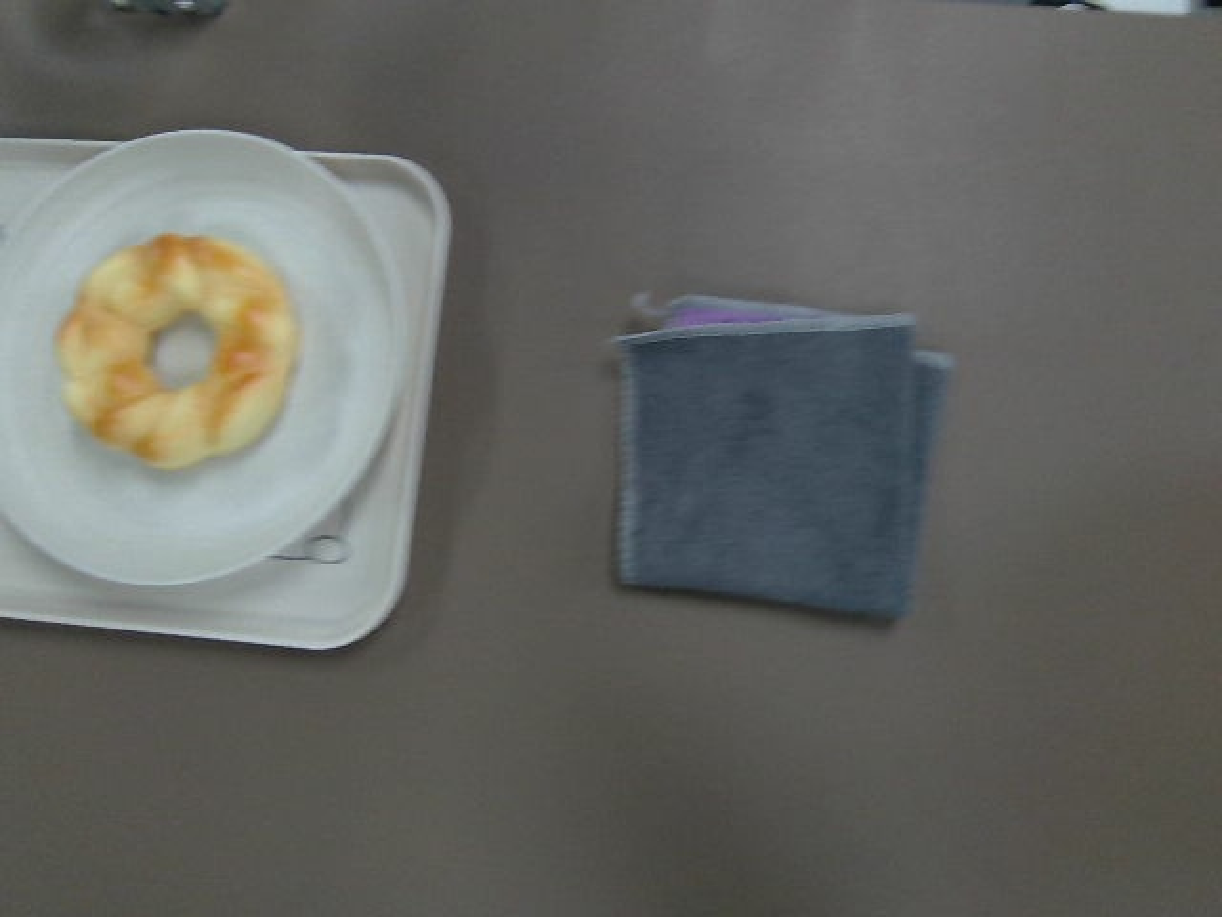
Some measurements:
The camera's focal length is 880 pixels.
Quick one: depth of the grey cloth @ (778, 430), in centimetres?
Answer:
37.8 centimetres
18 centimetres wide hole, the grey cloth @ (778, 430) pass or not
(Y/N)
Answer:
Y
